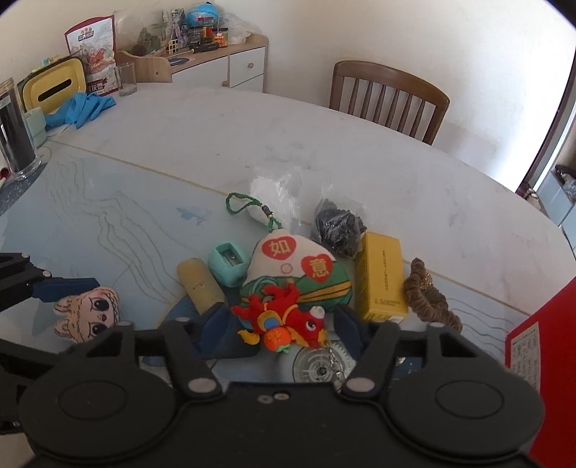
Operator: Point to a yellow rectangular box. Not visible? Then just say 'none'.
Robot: (382, 275)
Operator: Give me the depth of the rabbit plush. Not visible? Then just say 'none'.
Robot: none
